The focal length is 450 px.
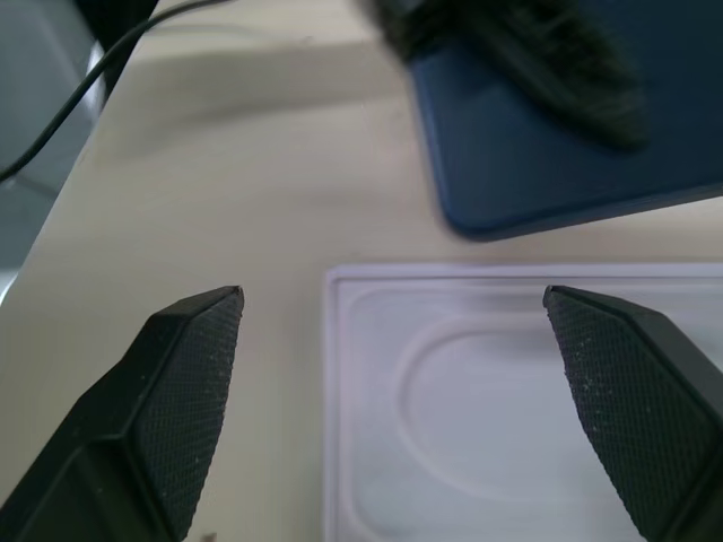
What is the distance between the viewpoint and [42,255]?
0.191m

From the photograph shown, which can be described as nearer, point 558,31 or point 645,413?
point 645,413

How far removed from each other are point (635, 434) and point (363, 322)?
0.106 metres

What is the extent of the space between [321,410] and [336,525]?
0.112 feet

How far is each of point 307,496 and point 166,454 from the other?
81 millimetres

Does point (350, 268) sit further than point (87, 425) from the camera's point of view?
Yes

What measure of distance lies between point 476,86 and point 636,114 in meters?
0.050

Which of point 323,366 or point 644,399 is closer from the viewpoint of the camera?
point 644,399

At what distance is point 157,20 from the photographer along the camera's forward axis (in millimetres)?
300

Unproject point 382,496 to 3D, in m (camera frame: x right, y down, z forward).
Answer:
(0.008, 0.069, 0.134)

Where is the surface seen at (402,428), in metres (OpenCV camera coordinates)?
(0.015, 0.052, 0.146)

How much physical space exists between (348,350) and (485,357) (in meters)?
0.049

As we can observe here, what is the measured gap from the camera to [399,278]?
18.0 centimetres

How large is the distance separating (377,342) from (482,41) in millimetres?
108

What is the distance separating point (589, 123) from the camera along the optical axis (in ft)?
0.434

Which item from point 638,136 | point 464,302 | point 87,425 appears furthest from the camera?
point 464,302

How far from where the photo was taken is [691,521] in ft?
0.199

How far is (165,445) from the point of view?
6.3 cm

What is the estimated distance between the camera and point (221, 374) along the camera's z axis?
0.086m

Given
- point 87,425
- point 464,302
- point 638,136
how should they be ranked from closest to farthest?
1. point 87,425
2. point 638,136
3. point 464,302

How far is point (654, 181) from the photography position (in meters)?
0.131

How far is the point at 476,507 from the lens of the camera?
13.3 centimetres

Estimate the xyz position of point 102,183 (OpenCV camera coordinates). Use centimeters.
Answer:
(-12.4, -4.3, 21.7)
